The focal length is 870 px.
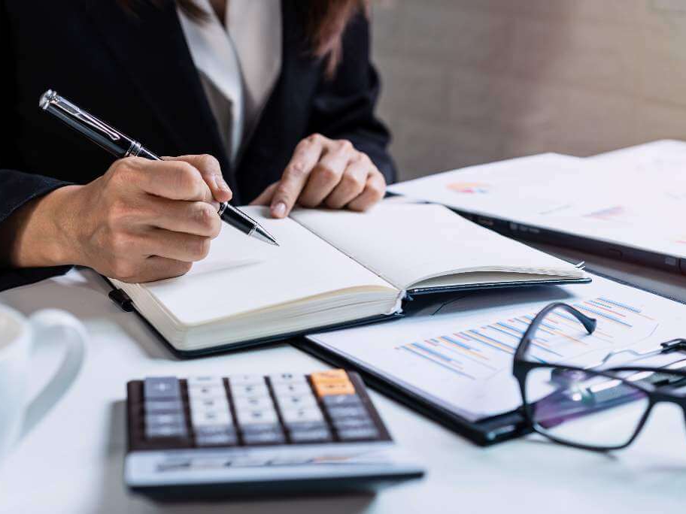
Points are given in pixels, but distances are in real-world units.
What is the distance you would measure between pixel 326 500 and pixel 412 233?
40 centimetres

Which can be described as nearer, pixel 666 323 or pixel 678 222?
pixel 666 323

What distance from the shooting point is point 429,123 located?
6.82ft

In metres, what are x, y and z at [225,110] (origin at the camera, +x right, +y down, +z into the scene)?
(-0.17, -0.22, 1.29)

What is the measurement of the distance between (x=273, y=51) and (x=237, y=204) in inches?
9.6

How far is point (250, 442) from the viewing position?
1.53 ft

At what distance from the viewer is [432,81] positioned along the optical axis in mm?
2036

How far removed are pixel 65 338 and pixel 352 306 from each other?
0.91 feet

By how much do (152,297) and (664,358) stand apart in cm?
38

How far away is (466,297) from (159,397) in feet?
1.04

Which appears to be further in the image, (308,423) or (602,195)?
(602,195)

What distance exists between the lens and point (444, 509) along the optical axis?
1.52 feet

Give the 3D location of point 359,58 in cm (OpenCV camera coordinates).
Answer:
(3, -33, 144)

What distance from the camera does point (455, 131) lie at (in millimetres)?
2025

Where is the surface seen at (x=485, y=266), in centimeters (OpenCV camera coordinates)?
(12, 1, 72)

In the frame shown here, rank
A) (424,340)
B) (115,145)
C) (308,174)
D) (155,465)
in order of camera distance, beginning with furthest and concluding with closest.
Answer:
1. (308,174)
2. (115,145)
3. (424,340)
4. (155,465)

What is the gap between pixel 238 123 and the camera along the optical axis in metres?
1.30

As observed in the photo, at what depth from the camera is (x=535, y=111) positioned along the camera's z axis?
6.05 ft

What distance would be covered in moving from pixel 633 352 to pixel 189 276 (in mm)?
348

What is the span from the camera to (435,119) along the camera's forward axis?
2057 mm

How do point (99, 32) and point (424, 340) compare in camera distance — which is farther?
point (99, 32)

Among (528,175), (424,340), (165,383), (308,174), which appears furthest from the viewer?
(528,175)

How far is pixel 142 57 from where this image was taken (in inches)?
44.5
